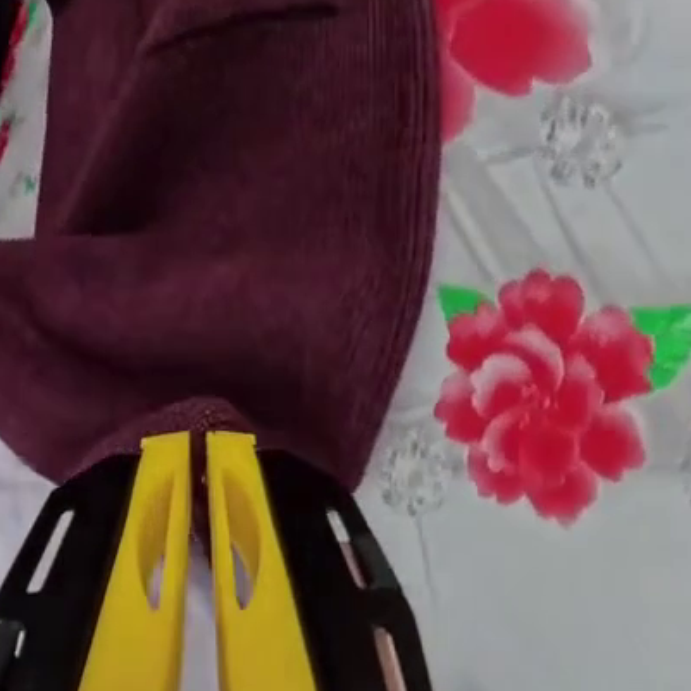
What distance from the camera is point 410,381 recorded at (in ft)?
0.653

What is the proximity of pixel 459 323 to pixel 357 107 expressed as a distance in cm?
10.4

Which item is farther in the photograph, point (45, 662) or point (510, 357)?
point (510, 357)

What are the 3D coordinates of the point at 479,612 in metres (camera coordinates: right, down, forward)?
(0.057, 0.096, 0.168)

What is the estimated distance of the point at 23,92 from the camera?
53.1cm

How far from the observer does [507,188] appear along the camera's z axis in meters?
0.178

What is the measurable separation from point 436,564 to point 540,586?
42mm

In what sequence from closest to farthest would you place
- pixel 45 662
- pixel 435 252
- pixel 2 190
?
pixel 45 662 → pixel 435 252 → pixel 2 190

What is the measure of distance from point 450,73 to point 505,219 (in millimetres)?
66

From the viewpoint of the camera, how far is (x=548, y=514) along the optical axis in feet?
0.527

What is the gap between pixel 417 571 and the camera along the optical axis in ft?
0.607

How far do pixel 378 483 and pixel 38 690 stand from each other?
0.166m

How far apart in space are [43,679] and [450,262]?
183 mm

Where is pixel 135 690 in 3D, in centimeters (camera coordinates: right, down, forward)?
(-2.6, 4.7, 5.0)

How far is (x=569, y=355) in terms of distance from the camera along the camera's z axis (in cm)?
16.5

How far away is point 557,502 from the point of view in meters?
0.160

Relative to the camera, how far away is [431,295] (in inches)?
7.72

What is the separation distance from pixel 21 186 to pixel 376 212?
19.90 inches

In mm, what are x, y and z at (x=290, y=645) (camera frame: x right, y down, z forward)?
(-6, 44, 63)

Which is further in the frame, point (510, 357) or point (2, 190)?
point (2, 190)

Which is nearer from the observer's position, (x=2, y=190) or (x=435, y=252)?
(x=435, y=252)

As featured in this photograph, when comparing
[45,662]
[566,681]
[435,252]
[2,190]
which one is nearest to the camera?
[45,662]

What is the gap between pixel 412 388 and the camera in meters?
0.198
